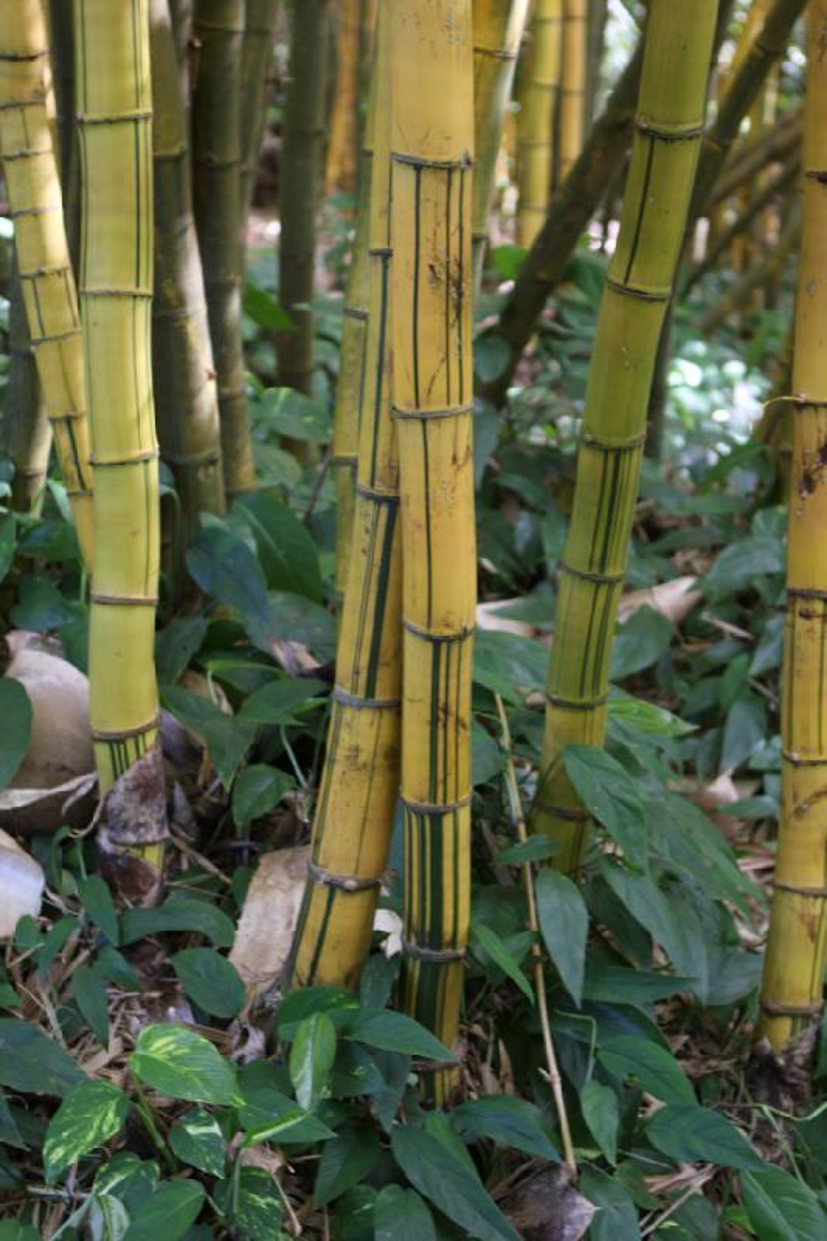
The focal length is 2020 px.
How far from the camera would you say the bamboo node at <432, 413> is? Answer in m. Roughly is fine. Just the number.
1.87

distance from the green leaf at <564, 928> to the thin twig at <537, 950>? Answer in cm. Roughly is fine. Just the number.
6

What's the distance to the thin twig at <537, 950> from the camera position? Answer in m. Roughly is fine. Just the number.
2.18

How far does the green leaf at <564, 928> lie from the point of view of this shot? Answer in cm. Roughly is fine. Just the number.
213

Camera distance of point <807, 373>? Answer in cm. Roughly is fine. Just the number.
213

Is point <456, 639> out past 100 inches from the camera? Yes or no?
No.

